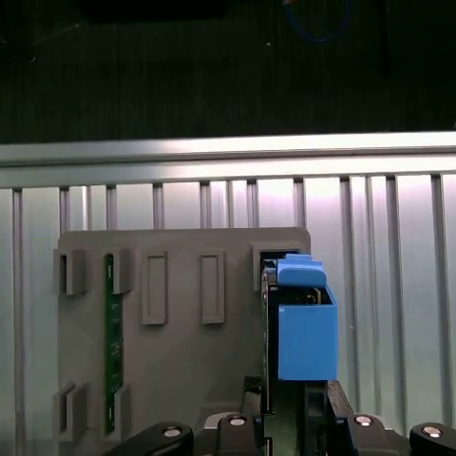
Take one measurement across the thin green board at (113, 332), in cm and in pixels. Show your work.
Actual span: about 13.3 cm
Edges: (113, 256), (113, 430)
Span in pixels = 430 - 256 = 174 px
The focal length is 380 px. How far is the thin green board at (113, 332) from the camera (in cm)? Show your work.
Depth = focal length * actual span / span in pixels = 380 * 13.3 / 174 = 29.0 cm
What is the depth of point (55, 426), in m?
0.28
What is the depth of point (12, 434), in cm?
30.7
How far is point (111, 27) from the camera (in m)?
1.12
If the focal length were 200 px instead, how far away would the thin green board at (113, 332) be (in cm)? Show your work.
Depth = focal length * actual span / span in pixels = 200 * 13.3 / 174 = 15.3 cm
